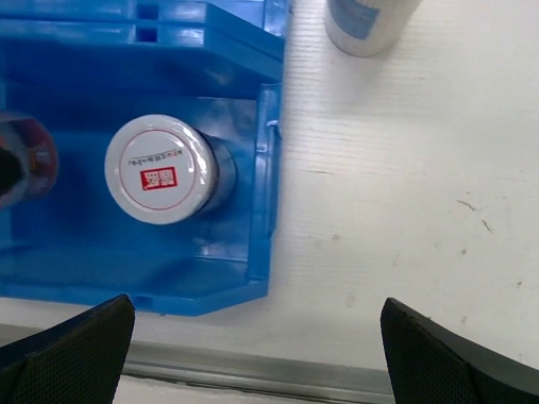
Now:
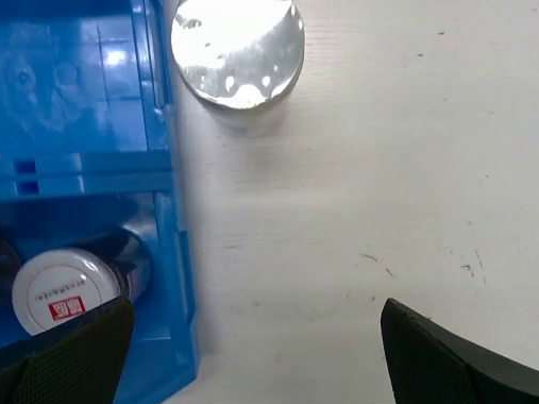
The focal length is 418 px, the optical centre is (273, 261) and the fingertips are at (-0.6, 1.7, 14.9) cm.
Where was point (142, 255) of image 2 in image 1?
[229, 165]
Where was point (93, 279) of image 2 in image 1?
[191, 150]
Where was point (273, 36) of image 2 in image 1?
out of view
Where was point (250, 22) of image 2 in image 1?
out of view
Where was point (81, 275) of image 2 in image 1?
[180, 145]
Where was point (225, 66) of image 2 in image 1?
out of view
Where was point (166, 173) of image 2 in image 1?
[277, 63]
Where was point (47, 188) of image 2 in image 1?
[166, 38]
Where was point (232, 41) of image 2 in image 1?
out of view
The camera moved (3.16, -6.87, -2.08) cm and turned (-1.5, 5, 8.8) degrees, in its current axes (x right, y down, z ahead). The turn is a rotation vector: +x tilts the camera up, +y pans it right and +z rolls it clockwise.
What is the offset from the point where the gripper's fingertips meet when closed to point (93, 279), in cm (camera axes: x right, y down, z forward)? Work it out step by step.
In image 1: (191, 150)
Lens distortion: small
Without the rotation = (191, 150) rotated by (1.5, -5, -8.8) degrees = (134, 153)
Shift in y = 153 - 279 = -126 px
Pixels from centre = 153 - 261 = -108 px
Depth = (focal length * move down - pixels from centre * move ahead) / shift = (418 * (-6.87) - (-108) * (-2.08)) / (-126) = (-2871.66 - 224.64) / (-126) = -3096.3 / (-126) = 24.6 cm
Right of the camera = (x - centre x) * depth / focal length = (93 - 273) * 24.6 / 418 = -10.6 cm
Down from the camera = (y - centre y) * depth / focal length = (279 - 261) * 24.6 / 418 = 1.1 cm
Offset = (right, down, depth) - fingertips = (-10.6, 1.1, 24.6) - (-0.6, 1.7, 14.9) = (-10.0, -0.6, 9.7) cm
Between the fingers? no
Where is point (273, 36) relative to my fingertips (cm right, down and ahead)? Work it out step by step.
In image 1: out of view, so can't triangulate
Depth by eye ≈ 17.6 cm
Right of the camera = (x - centre x) * depth / focal length = (273 - 273) * 17.6 / 418 = 0.0 cm
Down from the camera = (y - centre y) * depth / focal length = (36 - 261) * 17.6 / 418 = -9.5 cm
Offset = (right, down, depth) - fingertips = (0.0, -9.5, 17.6) - (-0.6, 1.7, 14.9) = (0.6, -11.2, 2.7) cm
Between the fingers? no
